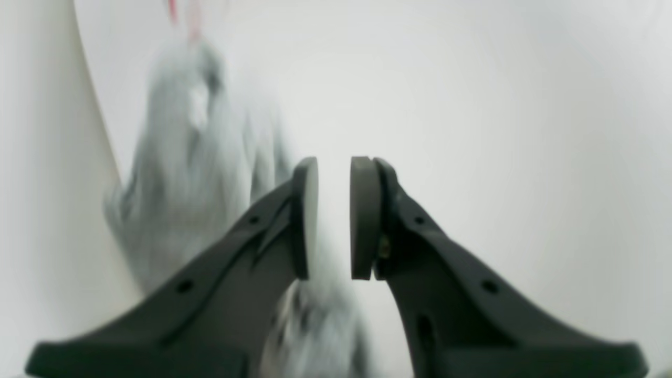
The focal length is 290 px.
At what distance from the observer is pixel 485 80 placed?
0.171 m

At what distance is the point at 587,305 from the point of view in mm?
158

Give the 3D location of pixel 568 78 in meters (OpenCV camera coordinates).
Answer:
(0.125, -0.063, 0.155)

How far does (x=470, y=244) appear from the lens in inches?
7.02

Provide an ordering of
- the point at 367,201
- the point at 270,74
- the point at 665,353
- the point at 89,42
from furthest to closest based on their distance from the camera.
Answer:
1. the point at 89,42
2. the point at 270,74
3. the point at 665,353
4. the point at 367,201

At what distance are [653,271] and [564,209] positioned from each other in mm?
51

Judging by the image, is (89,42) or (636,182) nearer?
(636,182)

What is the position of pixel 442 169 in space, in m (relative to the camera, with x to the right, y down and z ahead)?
(0.065, -0.015, 0.184)

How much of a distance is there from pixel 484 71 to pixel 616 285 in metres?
0.141

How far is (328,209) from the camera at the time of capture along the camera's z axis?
0.710 ft

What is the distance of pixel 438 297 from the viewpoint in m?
0.070

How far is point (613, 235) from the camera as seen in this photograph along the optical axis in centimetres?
15.2

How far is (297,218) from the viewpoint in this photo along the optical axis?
8.9 cm

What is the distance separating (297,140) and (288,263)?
0.482ft

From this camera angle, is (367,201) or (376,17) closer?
(367,201)

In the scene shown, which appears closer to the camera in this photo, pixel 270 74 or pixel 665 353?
pixel 665 353

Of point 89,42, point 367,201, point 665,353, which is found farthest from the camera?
point 89,42

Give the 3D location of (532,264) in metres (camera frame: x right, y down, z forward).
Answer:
(0.112, 0.043, 0.167)

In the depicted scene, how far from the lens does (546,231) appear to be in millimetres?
164

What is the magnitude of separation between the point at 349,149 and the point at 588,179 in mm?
142

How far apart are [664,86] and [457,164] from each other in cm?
10.6

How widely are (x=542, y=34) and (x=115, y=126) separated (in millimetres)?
404

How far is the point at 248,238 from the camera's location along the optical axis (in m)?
0.075
